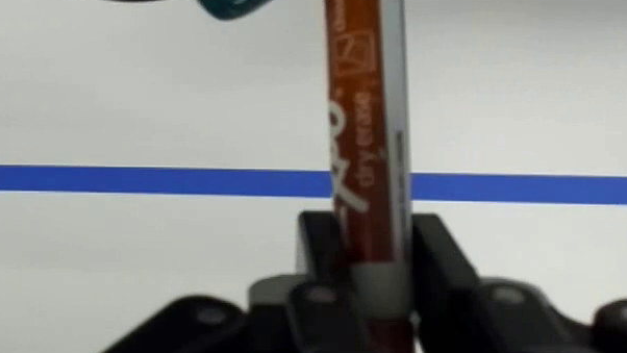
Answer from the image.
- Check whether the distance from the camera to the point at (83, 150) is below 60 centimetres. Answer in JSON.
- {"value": true}
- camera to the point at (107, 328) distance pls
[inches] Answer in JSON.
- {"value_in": 22.2}
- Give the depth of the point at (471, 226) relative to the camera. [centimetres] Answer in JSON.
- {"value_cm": 45.7}
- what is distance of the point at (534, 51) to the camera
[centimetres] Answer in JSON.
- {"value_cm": 36.1}
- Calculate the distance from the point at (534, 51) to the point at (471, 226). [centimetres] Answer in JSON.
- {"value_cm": 12.9}
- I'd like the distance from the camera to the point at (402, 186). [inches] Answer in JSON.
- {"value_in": 6.2}
